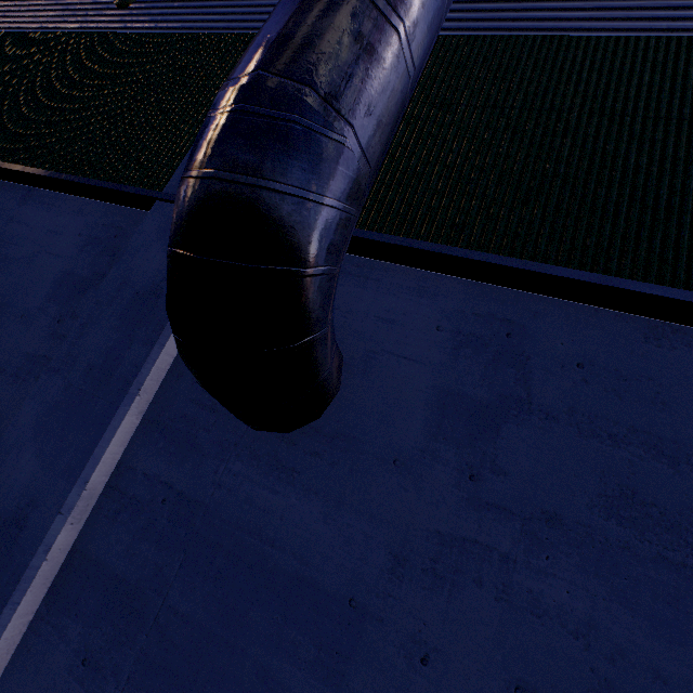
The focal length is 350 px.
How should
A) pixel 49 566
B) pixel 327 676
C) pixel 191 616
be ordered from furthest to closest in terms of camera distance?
1. pixel 49 566
2. pixel 191 616
3. pixel 327 676

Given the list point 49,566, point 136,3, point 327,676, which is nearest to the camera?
point 327,676

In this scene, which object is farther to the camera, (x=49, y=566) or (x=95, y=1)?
(x=95, y=1)

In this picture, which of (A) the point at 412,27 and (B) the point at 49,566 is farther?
(B) the point at 49,566

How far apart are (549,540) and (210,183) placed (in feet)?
8.74

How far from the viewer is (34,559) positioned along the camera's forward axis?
2.39 m

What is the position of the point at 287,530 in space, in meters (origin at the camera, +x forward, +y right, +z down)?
(2.34, -0.40, 1.24)

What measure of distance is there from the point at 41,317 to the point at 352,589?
3.84m

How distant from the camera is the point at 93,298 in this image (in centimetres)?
317

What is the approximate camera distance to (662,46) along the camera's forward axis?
324 cm

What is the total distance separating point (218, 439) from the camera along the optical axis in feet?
8.77

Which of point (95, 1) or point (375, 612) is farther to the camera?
point (95, 1)

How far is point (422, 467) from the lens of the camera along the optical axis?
2324 mm

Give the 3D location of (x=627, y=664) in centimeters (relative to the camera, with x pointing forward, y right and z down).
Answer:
(180, 146, 165)

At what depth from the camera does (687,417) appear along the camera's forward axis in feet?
7.02

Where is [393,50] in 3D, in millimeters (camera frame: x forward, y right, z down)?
(1955, 266, -1671)

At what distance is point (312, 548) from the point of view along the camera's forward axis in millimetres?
2275

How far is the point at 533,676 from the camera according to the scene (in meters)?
1.85

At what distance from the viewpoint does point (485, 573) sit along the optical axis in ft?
6.73

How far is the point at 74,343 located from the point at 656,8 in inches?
251

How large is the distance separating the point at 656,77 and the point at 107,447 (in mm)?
5629

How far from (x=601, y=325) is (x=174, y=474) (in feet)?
10.8

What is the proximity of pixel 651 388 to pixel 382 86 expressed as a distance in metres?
2.48
